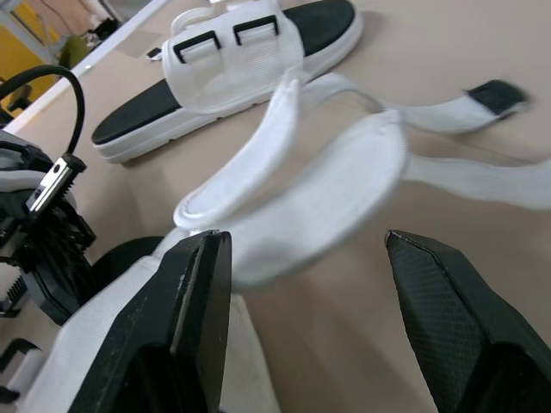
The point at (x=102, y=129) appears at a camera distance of 33.5 cm.
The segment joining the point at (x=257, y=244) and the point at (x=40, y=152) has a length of 23.0 cm.
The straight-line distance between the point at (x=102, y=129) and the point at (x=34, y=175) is 13.1 cm.
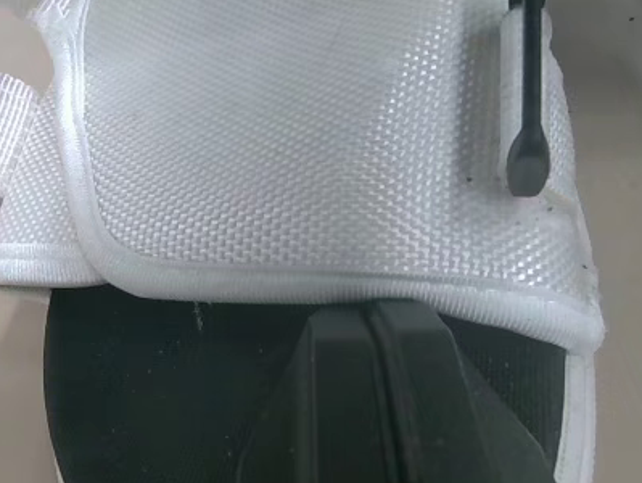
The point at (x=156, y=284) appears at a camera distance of 9.1 cm.
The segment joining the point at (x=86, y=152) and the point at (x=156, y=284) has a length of 3.2 cm.
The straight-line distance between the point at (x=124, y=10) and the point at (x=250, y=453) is 9.6 cm.
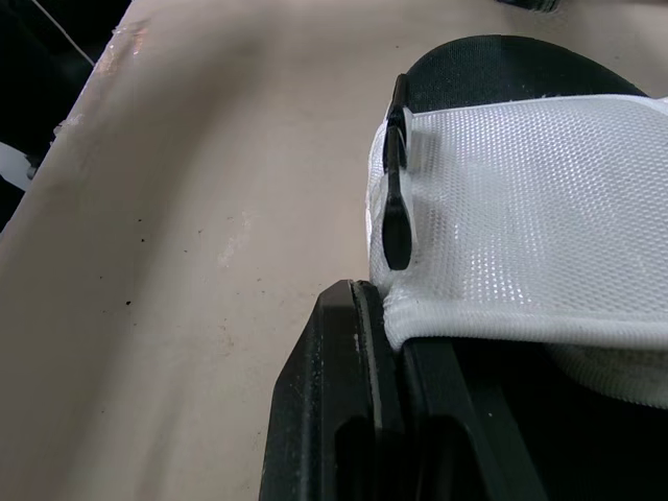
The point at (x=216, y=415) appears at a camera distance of 12.0 cm.
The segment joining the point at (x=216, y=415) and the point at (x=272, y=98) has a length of 16.1 cm.
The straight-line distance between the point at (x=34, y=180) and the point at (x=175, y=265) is 10.9 cm.
